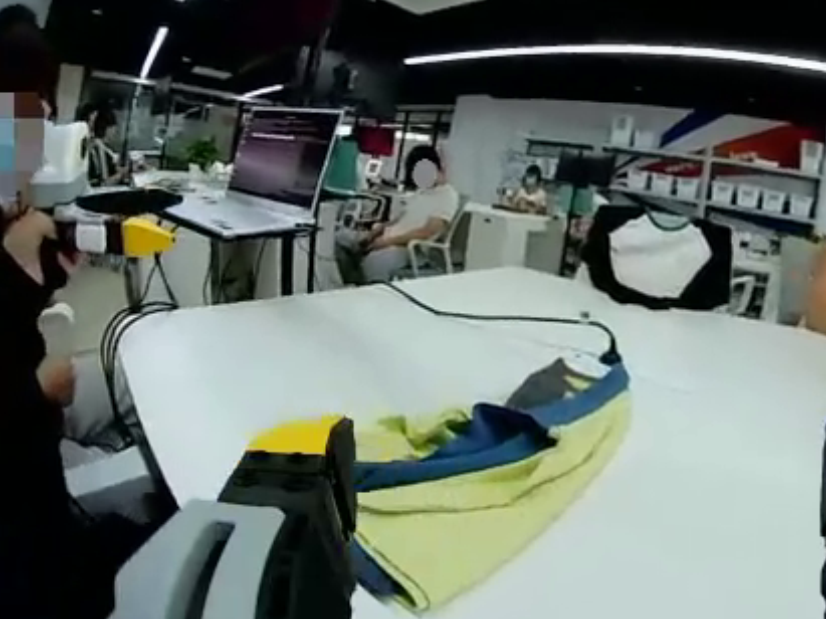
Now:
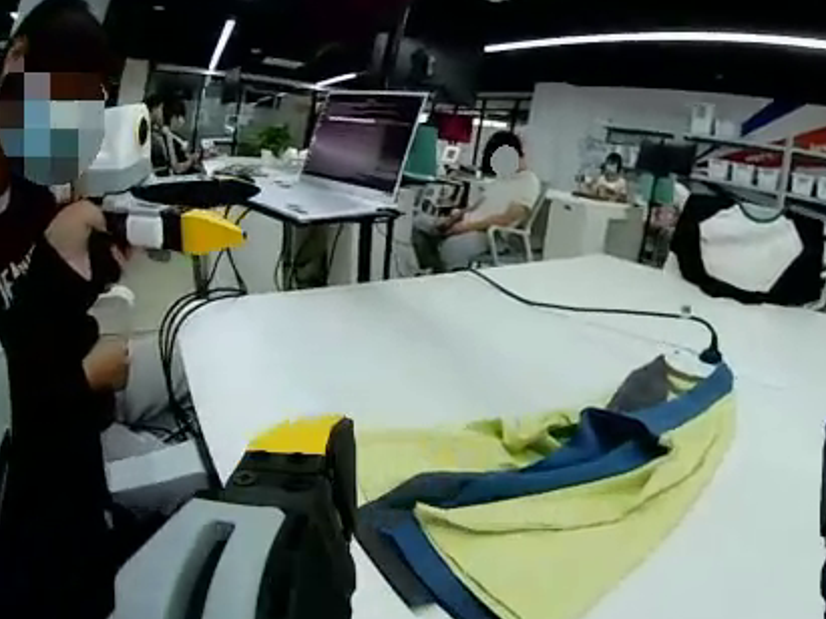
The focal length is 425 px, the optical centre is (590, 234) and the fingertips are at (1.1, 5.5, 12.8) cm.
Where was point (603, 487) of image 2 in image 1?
[495, 474]
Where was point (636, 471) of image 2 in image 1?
[525, 460]
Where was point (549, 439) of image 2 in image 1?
[447, 432]
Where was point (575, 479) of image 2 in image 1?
[469, 466]
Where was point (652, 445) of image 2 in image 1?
[541, 437]
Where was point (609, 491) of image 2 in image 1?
[501, 478]
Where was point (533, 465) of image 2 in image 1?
[431, 454]
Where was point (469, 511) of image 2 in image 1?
[375, 494]
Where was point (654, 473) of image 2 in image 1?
[541, 462]
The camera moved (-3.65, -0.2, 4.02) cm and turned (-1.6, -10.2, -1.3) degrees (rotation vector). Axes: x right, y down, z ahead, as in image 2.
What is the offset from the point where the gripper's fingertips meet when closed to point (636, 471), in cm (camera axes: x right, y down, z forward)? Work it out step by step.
Match in image 1: (525, 460)
Lens distortion: too large to triangulate
Depth by eye: about 29.7 cm
Right of the camera: about 3.6 cm
Down from the camera: about 18.8 cm
From the fingertips = (right, down, depth) - fingertips = (3.6, 18.8, 29.7) - (1.1, 5.5, 12.8) = (2.5, 13.3, 16.9) cm
Would the fingertips close on that exact spot? no
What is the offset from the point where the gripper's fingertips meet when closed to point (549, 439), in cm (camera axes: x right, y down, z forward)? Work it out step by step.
Match in image 1: (447, 432)
Lens distortion: too large to triangulate
Depth by eye: about 32.6 cm
Right of the camera: about -3.4 cm
Down from the camera: about 17.2 cm
From the fingertips = (right, down, depth) - fingertips = (-3.4, 17.2, 32.6) - (1.1, 5.5, 12.8) = (-4.5, 11.7, 19.8) cm
Would the fingertips close on that exact spot? no
